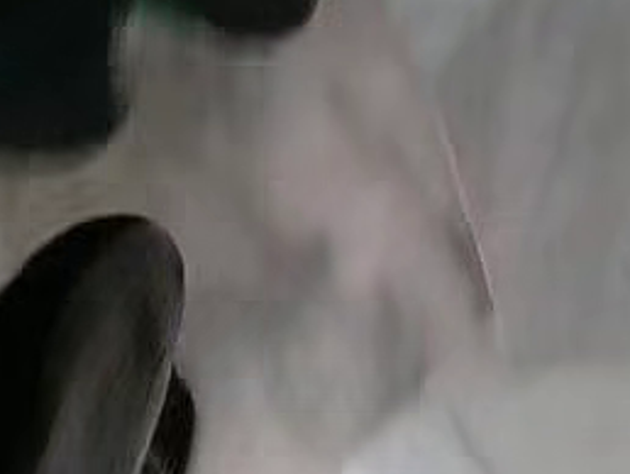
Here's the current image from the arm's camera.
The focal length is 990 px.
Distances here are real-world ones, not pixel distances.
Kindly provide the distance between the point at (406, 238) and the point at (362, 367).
approx. 86 mm
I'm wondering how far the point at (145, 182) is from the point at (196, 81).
approx. 70 mm
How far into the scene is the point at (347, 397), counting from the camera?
approx. 629 mm
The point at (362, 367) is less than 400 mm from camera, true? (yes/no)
no
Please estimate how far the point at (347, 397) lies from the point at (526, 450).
approx. 118 mm
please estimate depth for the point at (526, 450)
approx. 635 mm
